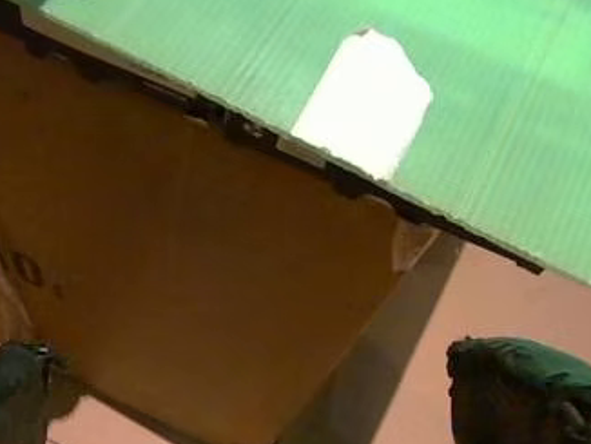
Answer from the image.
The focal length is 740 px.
Could you estimate how far point column 421, row 212 is from the camera?
Approximately 22.7 centimeters.
What's the 3D distance point column 421, row 212 to point column 490, row 145?
That's roughly 2.8 centimeters.
How far is point column 332, row 140 from where the picture was taken?
The camera is 22.1 centimeters from point column 332, row 140.
Point column 232, row 17: less than 20 centimeters from camera?
no
distance from camera to point column 425, row 44?
24.5 centimeters.
How far is point column 185, row 441 from where the picture was taken?
I'd say 70.6 centimeters.
So how far away from us is point column 490, row 145 in this picture?
The camera is 22.9 centimeters from point column 490, row 145.
Point column 526, row 127 — depth?
Approximately 23.5 centimeters.
